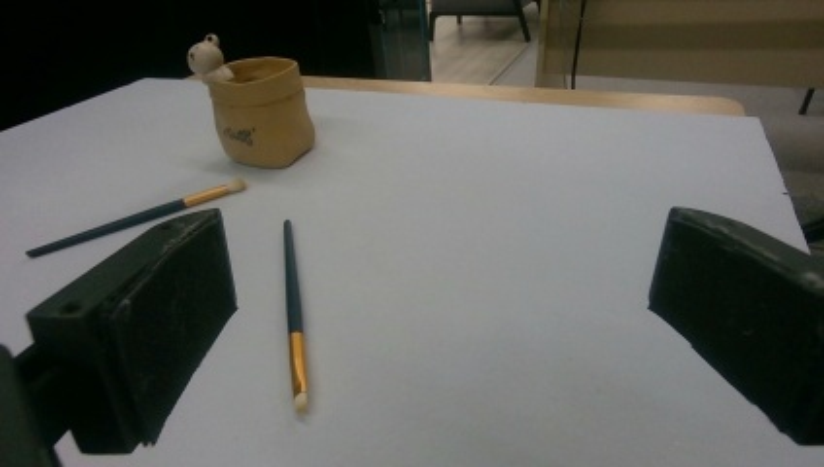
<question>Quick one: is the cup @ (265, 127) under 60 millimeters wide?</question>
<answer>no</answer>
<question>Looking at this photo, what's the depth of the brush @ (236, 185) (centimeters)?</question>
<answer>34.5 centimeters</answer>
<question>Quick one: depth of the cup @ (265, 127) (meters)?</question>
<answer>0.347 meters</answer>
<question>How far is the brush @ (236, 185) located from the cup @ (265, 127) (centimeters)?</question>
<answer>5.4 centimeters</answer>
